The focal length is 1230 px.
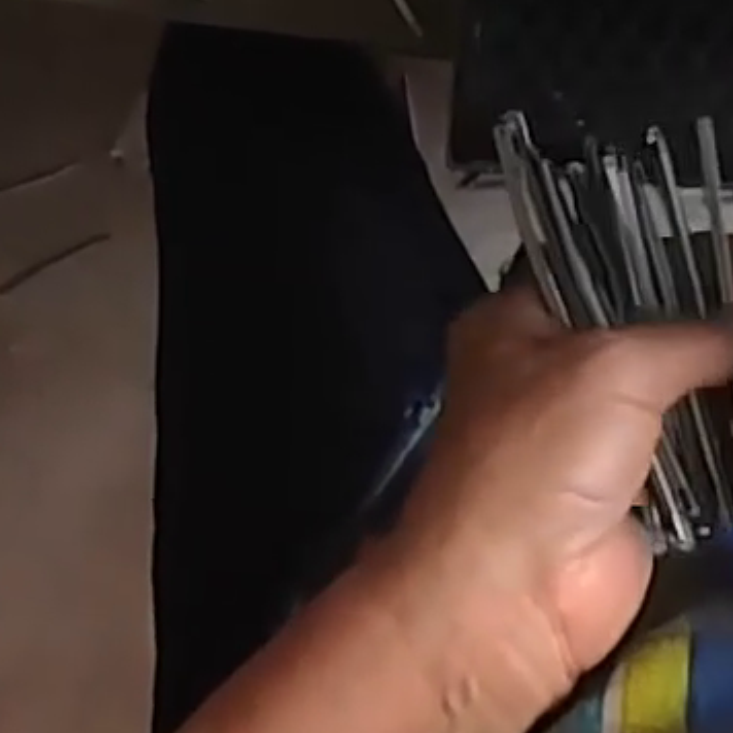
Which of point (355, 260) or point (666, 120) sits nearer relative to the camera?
point (666, 120)

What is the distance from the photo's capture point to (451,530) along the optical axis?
28.3 centimetres

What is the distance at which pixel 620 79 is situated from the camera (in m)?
0.361

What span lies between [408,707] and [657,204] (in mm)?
152

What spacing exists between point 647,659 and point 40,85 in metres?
0.813

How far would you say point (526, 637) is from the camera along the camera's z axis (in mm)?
288

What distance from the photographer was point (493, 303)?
0.333 meters

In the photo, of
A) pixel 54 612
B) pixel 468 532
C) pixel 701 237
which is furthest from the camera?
pixel 54 612

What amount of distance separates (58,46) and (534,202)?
74.1 cm

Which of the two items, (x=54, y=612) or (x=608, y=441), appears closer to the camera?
(x=608, y=441)

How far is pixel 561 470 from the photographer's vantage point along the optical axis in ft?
0.936

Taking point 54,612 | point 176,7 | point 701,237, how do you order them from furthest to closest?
point 54,612, point 176,7, point 701,237

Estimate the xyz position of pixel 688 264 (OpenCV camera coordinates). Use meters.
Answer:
(0.089, -0.028, 0.341)

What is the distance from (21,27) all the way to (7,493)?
1.245ft

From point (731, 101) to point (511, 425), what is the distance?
0.431 feet

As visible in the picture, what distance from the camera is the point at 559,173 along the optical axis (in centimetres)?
33.1

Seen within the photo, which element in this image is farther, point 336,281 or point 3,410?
point 3,410

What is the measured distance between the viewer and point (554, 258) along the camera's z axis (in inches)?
12.91

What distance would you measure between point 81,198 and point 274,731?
785 millimetres

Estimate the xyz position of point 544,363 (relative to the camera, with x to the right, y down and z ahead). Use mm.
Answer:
(43, -1, 302)

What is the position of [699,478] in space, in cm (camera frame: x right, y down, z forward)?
(9.1, 3.0, 34.0)

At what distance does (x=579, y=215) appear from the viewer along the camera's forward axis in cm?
33.2

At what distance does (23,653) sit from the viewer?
102.2cm
